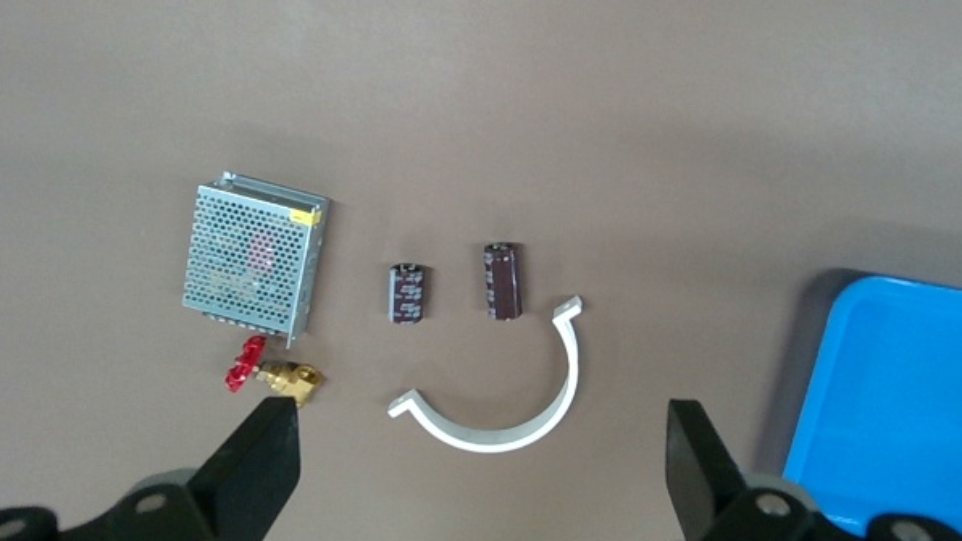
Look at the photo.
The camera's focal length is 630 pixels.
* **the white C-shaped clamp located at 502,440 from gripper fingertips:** 0.43 m
